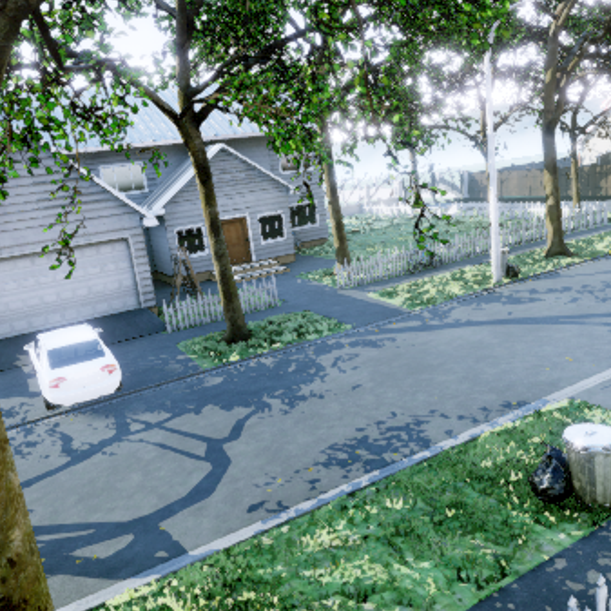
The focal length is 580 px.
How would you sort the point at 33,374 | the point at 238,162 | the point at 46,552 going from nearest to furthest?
the point at 46,552
the point at 33,374
the point at 238,162

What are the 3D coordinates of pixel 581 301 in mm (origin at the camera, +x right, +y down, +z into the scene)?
(7988, -99, 16730)

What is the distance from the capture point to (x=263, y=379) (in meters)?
13.8

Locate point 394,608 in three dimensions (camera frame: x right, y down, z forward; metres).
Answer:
(0.96, 3.27, 6.25)

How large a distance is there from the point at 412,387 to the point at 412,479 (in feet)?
11.8

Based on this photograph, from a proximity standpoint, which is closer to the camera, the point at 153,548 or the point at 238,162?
the point at 153,548

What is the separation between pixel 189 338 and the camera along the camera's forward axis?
58.0 feet

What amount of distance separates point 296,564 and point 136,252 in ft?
47.2

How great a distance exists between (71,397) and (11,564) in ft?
28.2

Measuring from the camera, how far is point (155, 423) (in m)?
12.1

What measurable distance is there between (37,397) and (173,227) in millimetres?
12172

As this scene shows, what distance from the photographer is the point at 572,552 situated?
670 centimetres

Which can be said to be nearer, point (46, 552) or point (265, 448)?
point (46, 552)

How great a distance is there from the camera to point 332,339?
1621cm

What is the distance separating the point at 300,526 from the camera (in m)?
7.97

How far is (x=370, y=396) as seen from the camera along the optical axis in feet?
39.5

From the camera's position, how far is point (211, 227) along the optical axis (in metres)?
15.9

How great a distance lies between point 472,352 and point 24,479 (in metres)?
9.82

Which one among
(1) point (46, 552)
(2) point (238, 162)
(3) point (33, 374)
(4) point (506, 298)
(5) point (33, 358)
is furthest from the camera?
(2) point (238, 162)

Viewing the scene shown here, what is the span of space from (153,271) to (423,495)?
22047 millimetres

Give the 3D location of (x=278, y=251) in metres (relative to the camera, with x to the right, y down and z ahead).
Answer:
(-1.28, -2.59, 27.71)

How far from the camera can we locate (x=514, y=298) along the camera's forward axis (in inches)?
710

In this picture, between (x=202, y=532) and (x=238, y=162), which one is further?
(x=238, y=162)
